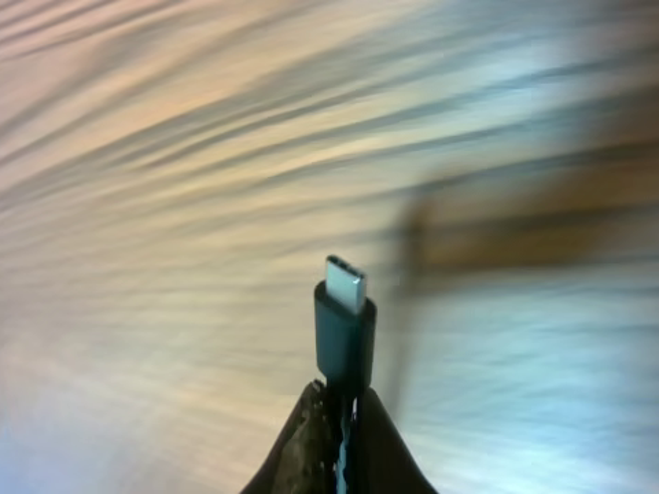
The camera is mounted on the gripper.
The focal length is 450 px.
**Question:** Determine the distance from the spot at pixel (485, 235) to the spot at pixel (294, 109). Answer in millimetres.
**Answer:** 53

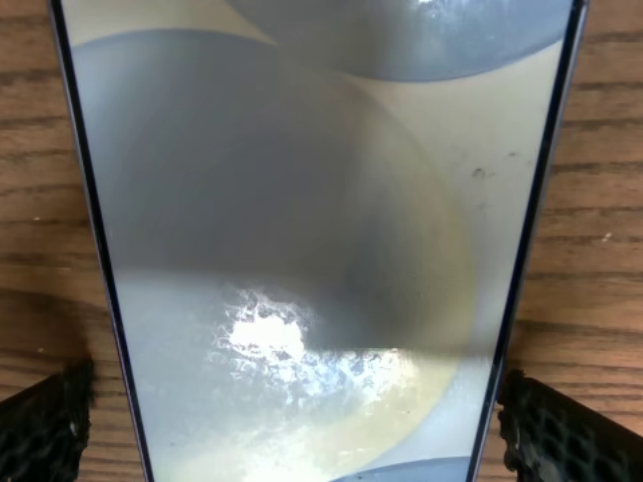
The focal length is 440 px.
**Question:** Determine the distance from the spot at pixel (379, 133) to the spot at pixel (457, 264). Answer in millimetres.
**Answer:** 29

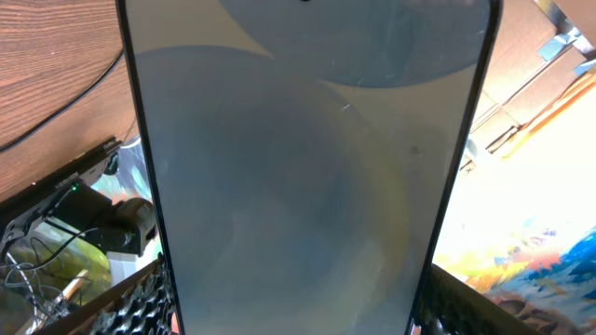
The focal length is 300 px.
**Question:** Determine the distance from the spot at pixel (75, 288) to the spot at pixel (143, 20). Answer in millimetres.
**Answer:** 1684

